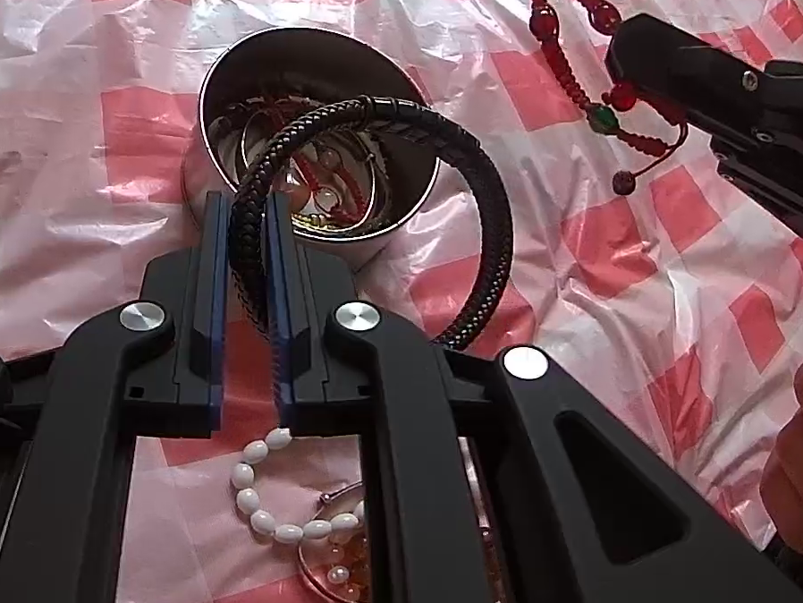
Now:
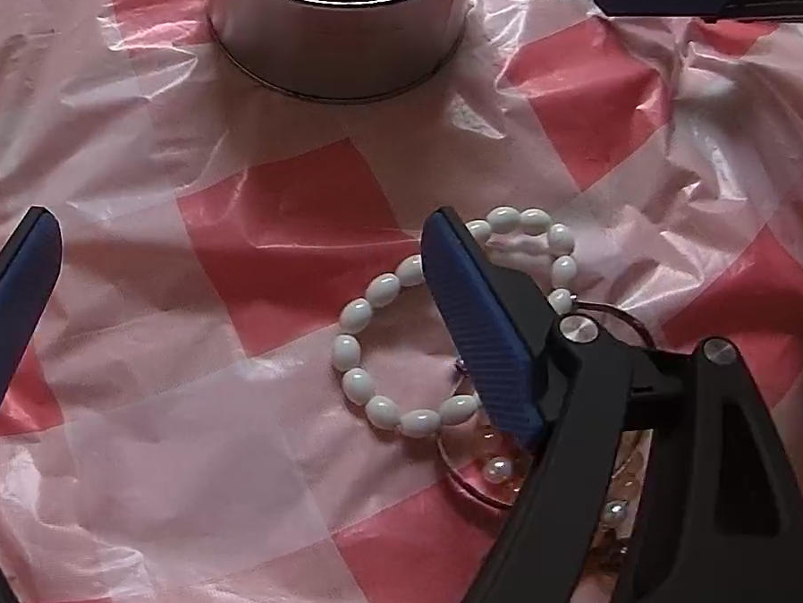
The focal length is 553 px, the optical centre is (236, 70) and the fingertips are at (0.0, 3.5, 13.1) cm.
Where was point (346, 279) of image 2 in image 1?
[253, 424]
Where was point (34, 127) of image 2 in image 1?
[18, 240]
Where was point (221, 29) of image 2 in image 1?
[193, 194]
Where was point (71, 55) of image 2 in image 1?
[61, 184]
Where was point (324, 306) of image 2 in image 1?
[232, 440]
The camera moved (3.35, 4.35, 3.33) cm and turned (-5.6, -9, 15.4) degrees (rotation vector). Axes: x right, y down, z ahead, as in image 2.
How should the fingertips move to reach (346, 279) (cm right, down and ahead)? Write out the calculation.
Same point in image 1: (253, 424)
Lens distortion: too large to triangulate
Estimated depth ≈ 14.0 cm
Right of the camera ≈ 3.0 cm
Down from the camera ≈ 5.7 cm
From the fingertips = (right, down, depth) − fingertips = (3.0, 5.7, 14.0) − (0.0, 3.5, 13.1) = (3.0, 2.2, 0.9) cm
Would the fingertips close on that exact spot? no
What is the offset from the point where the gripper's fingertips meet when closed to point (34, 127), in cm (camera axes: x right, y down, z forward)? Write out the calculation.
Same point in image 1: (18, 240)
Lens distortion: large, but it has little effect on this depth
Corrected for the turn = (18, 240) rotated by (5.6, 9, -15.4) degrees = (158, 214)
Parallax in x = 158 − 34 = 124 px
Pixels from centre = 158 − 236 = -78 px
Depth = (focal length × move right − pixels from centre × move ahead) ÷ parallax = (553 × 3.35 − (-78) × 3.33) ÷ 124 = (1852.55 − (-259.74)) ÷ 124 = 2112.29 ÷ 124 = 17.0 cm
Right of the camera ≈ -6.6 cm
Down from the camera ≈ 1.9 cm
From the fingertips = (right, down, depth) − fingertips = (-6.6, 1.9, 17.0) − (0.0, 3.5, 13.1) = (-6.6, -1.6, 3.9) cm
Would the fingertips close on that exact spot? no
